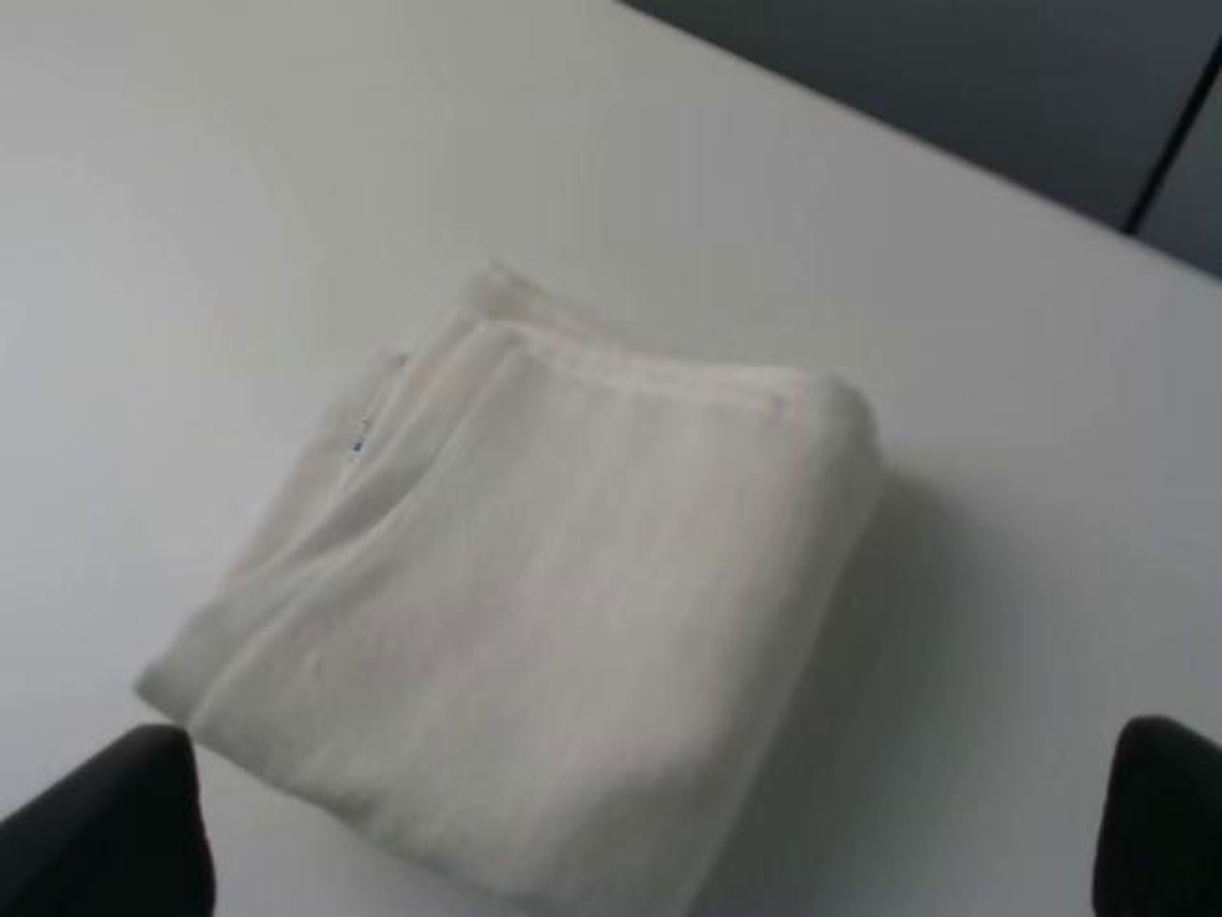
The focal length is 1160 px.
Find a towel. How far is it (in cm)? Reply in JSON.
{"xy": [556, 652], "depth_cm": 34.5}
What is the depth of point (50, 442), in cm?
44.5
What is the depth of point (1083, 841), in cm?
35.3
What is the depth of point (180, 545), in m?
0.42
